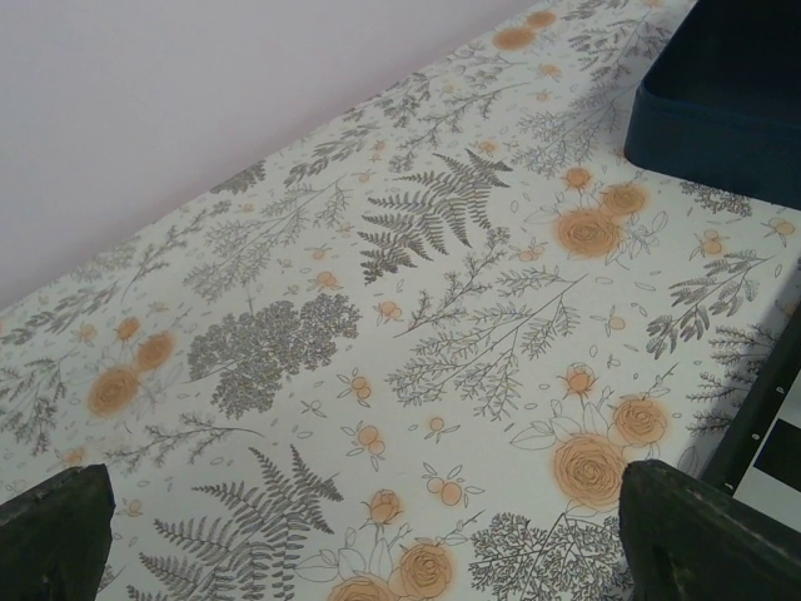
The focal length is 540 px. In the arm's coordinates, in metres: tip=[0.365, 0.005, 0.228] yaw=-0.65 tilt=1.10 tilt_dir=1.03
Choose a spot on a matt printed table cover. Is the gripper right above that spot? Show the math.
Matt printed table cover: at (367, 368)
Going straight down, the gripper lands: below the image
Gap right in the image ~ -0.044 m
Gap up in the image ~ 0.152 m
Image right, in the arm's axes = (cos(yaw), sin(yaw)) = (cos(-0.65), sin(-0.65)) = (0.796, -0.605)
Image up, in the arm's axes = (-sin(yaw), cos(yaw)) = (0.605, 0.796)
Move = gap right * image right + gap up * image up = -0.044 * (0.796, -0.605) + 0.152 * (0.605, 0.796) = (0.057, 0.148) m
Goal = tip + move = (0.365, 0.005) + (0.057, 0.148) = (0.422, 0.153) m
Length of the move = sqrt(0.057**2 + 0.148**2) = 0.159 m
Lined up (within 0.02 m)? 0.159 >= 0.02, so no
